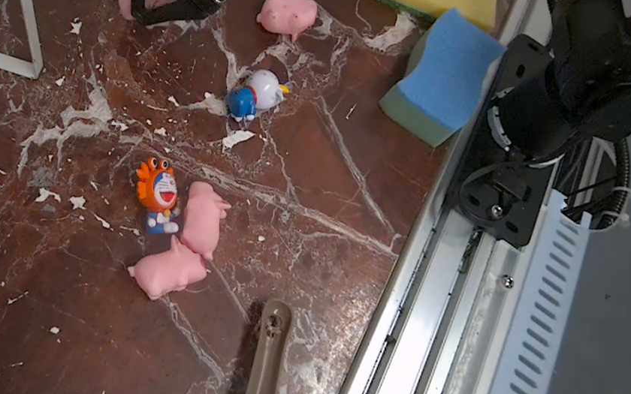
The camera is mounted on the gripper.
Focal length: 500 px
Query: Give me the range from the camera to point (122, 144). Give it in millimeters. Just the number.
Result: 360
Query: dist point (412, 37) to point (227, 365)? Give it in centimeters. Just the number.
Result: 33.0
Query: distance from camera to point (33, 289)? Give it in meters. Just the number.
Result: 0.305
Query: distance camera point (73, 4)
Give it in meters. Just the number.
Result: 0.381
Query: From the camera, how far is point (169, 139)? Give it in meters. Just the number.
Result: 0.376
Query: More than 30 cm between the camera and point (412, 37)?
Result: yes
